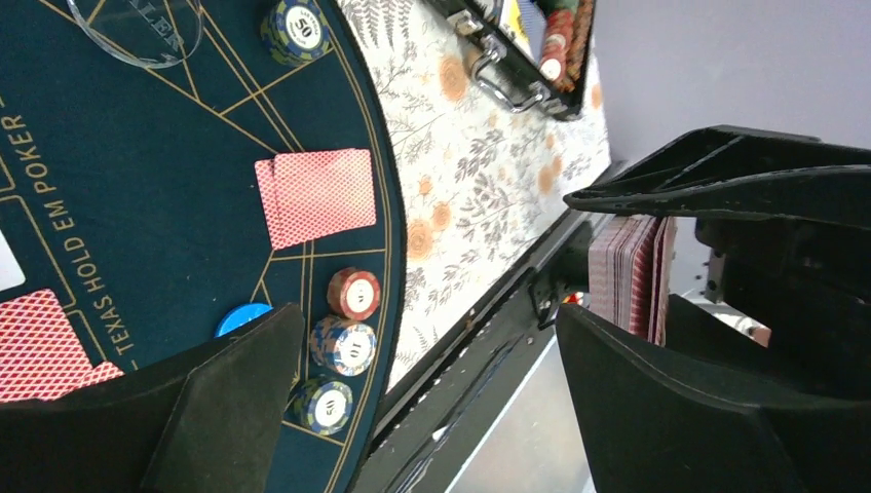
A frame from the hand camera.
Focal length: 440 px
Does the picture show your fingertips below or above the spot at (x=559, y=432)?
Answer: In the picture, the fingertips are above the spot at (x=559, y=432).
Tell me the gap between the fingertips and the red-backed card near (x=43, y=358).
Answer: It's 8.4in.
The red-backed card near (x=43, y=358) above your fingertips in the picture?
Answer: No.
